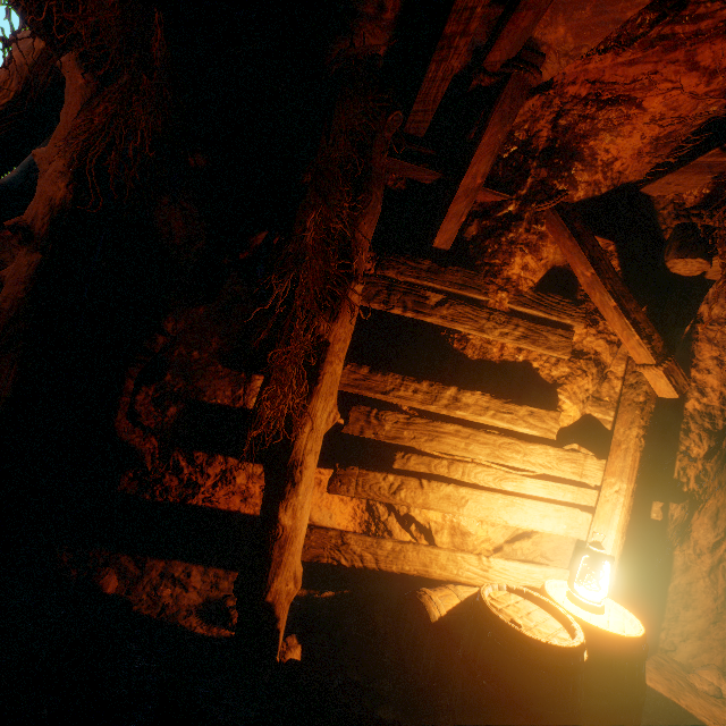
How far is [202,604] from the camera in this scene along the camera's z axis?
311 cm

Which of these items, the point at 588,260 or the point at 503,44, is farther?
the point at 588,260

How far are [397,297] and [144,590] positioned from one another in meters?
3.17

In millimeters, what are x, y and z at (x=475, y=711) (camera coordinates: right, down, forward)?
(634, 1959, 2039)

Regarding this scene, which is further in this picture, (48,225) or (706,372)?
(706,372)

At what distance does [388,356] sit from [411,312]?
0.50m

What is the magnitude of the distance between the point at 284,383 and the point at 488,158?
205 centimetres

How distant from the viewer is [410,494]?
9.66 feet

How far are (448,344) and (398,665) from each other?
2604 millimetres

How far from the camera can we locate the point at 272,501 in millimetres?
2418

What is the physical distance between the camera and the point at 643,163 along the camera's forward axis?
2.66m

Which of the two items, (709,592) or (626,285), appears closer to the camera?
(626,285)

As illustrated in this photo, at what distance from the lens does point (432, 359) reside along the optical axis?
321cm

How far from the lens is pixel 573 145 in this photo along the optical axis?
243cm

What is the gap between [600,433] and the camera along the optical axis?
3445 millimetres

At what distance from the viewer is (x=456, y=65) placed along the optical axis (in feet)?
6.72

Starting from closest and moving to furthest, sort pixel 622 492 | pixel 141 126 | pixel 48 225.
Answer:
pixel 141 126
pixel 48 225
pixel 622 492

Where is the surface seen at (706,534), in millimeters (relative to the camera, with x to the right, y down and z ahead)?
(3709, 1858, 3924)

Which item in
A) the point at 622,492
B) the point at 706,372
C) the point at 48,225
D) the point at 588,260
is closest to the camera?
the point at 48,225

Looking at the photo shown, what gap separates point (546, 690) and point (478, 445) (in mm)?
1525

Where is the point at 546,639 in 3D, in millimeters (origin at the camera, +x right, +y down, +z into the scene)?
(1040, 1568, 2061)

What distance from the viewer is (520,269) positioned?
117 inches

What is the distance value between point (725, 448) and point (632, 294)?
2166 mm
